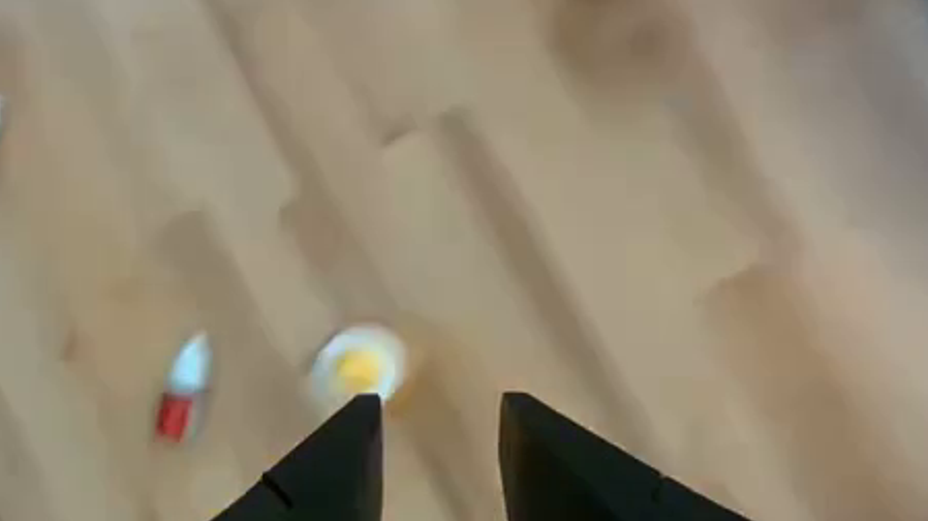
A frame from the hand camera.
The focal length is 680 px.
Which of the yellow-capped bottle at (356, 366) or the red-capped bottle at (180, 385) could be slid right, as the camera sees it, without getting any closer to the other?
the yellow-capped bottle

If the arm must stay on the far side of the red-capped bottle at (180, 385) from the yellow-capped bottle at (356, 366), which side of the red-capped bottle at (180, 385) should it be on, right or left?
left

